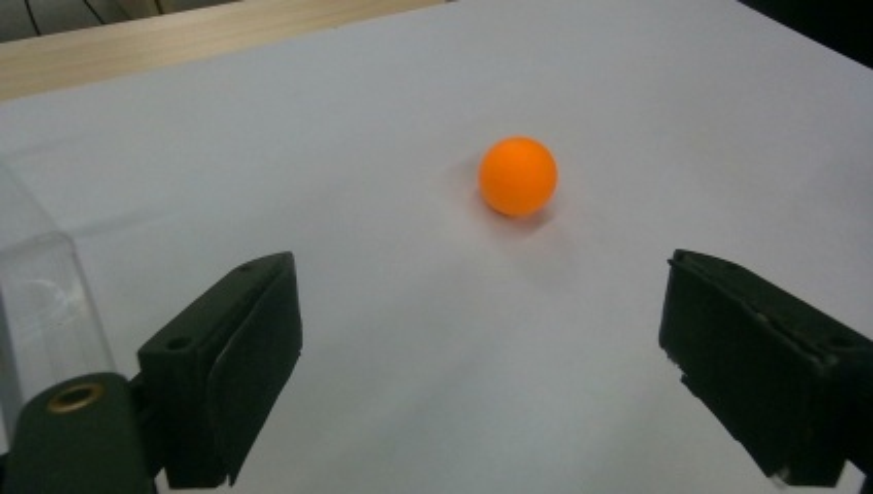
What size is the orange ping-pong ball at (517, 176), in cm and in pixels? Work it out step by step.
True size ≈ 3.9 cm
Edge pixels: (517, 136), (517, 215)
Size in pixels = 215 - 136 = 79 px
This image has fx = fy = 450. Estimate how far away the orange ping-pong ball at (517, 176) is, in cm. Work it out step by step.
Depth = focal length × true size / size in pixels = 450 × 3.9 / 79 = 22.2 cm
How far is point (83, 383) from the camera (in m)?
0.06
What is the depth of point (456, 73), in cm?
31.1
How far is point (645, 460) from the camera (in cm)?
17.5
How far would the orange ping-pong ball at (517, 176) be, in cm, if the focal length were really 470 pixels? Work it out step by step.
Depth = focal length × true size / size in pixels = 470 × 3.9 / 79 = 23.2 cm
